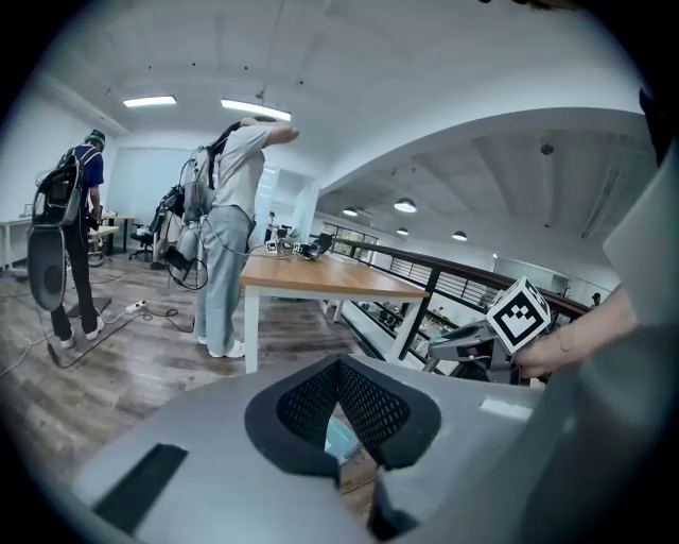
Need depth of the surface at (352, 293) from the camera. Depth: 68.7 cm.
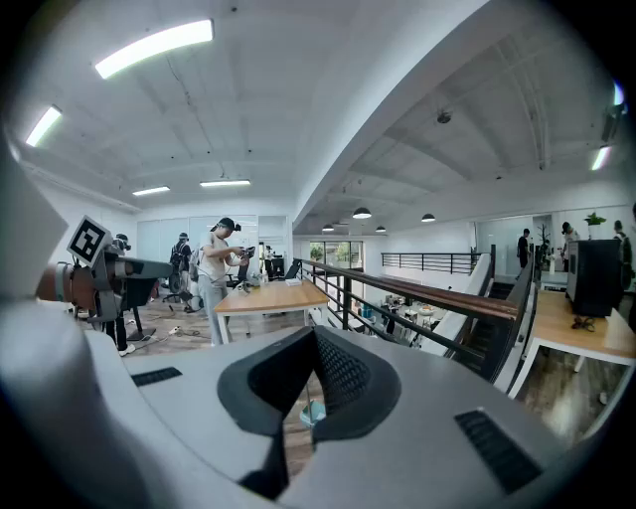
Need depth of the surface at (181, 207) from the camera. Depth: 378.9 cm.
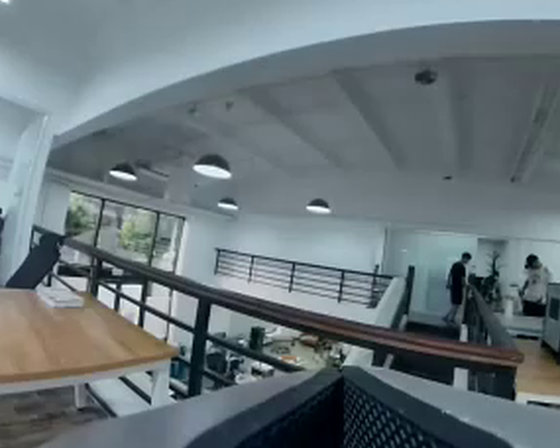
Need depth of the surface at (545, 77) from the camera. Depth: 222.1 cm.
